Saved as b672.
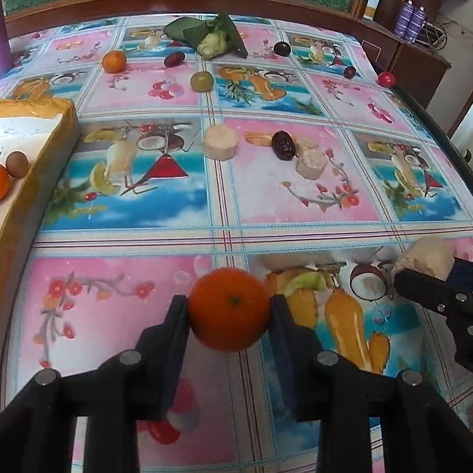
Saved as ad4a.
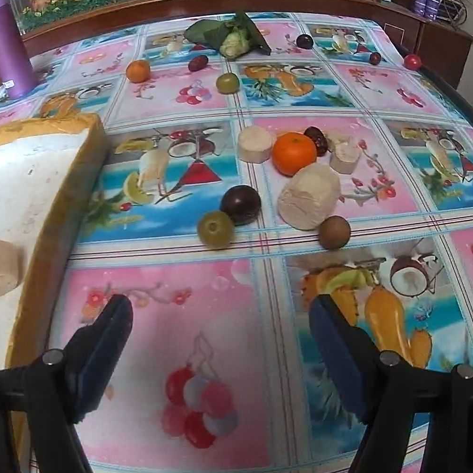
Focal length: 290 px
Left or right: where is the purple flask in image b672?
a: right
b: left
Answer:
a
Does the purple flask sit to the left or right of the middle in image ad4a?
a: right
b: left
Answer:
b
